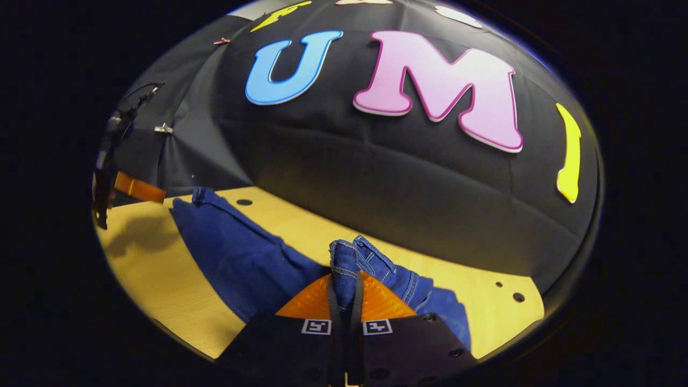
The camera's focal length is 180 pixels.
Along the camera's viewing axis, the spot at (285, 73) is 38.5 cm out.
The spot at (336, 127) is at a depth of 39.3 cm.
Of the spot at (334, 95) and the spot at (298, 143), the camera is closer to the spot at (334, 95).
